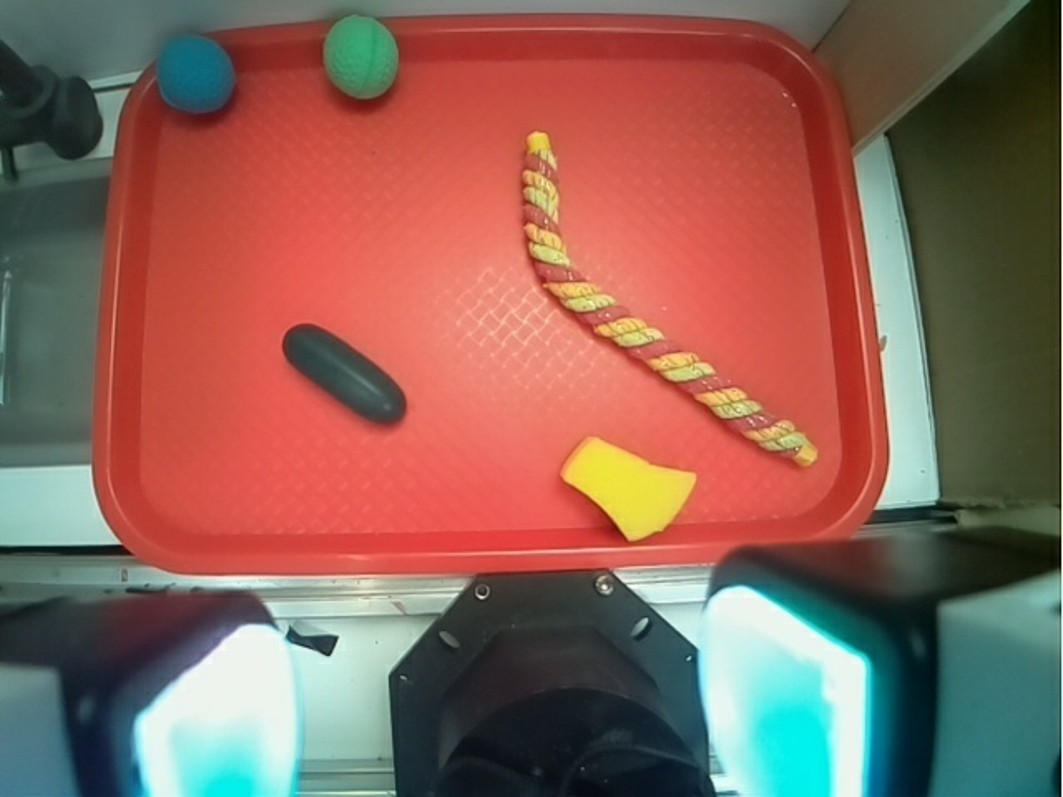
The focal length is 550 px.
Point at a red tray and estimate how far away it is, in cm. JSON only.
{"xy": [480, 540], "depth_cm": 27.7}
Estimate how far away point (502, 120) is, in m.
0.301
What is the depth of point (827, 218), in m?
0.296
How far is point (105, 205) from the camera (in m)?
0.306
